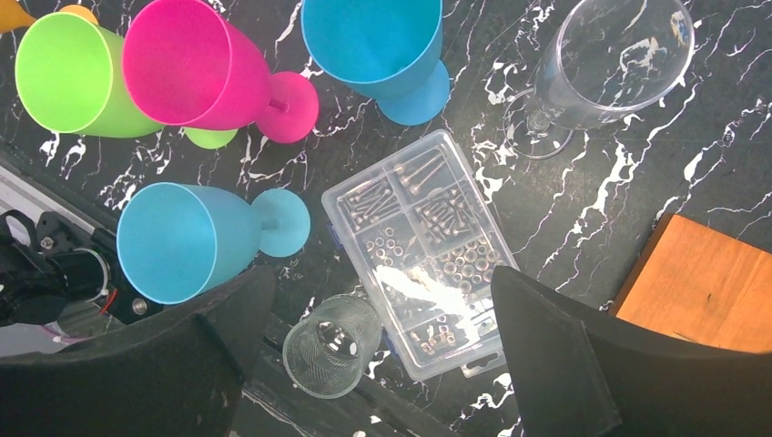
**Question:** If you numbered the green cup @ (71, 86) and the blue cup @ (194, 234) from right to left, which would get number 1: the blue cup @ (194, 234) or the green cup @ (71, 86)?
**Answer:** the blue cup

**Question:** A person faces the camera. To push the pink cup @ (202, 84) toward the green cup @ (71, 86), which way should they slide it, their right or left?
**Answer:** right

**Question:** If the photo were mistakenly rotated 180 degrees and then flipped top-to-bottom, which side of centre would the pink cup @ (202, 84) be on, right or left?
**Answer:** right

